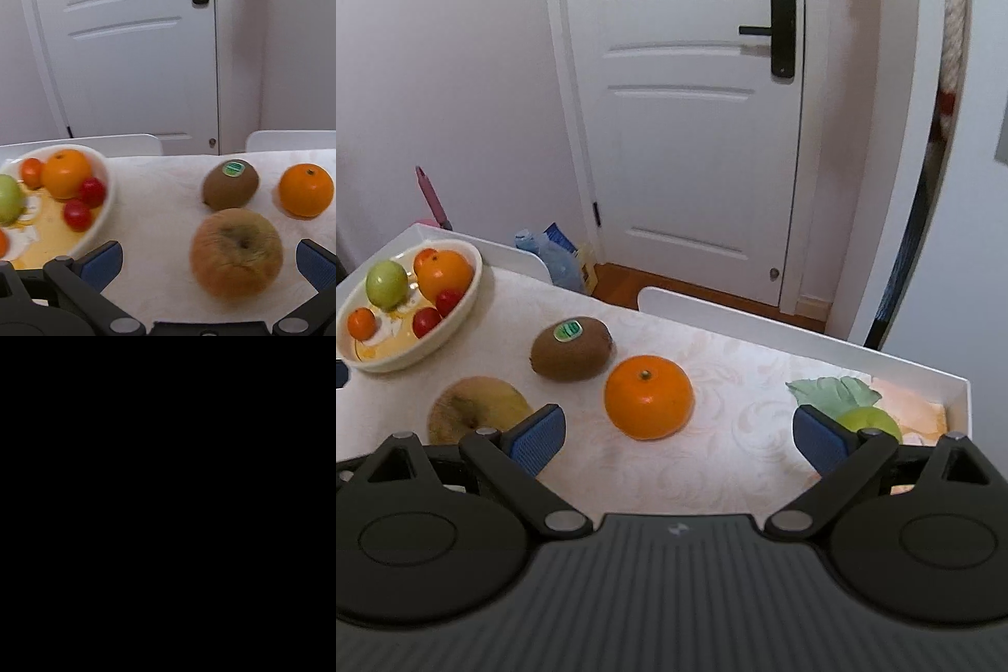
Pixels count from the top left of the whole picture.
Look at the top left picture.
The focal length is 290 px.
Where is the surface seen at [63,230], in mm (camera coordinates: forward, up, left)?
(283, -64, 113)

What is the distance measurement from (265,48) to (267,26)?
0.106m

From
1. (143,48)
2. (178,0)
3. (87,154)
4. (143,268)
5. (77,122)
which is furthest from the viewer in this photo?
(77,122)

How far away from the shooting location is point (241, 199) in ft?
0.889

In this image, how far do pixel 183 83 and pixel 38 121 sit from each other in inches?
27.10

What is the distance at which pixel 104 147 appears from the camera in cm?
35.8

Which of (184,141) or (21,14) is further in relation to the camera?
(184,141)

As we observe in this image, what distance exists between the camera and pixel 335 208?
262mm

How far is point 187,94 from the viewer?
3.985ft

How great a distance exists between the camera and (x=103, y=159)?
1.049 ft

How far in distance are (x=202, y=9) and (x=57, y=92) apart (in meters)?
0.754

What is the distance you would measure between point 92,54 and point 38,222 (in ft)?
3.346

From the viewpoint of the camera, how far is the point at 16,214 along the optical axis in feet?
0.967

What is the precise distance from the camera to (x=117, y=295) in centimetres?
22.5

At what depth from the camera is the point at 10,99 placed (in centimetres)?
101.0

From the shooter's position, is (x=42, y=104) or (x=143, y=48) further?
(x=42, y=104)

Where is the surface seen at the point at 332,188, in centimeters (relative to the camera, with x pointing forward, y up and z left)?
(24.5, -2.0, -16.0)
